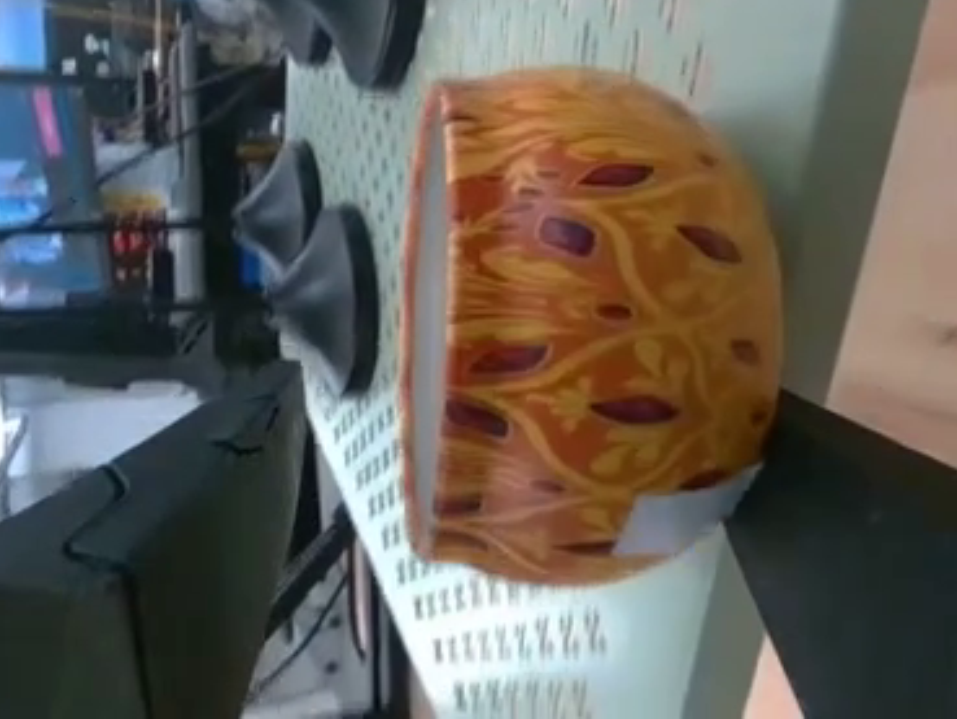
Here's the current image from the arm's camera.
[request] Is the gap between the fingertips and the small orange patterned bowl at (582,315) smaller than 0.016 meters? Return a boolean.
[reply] false
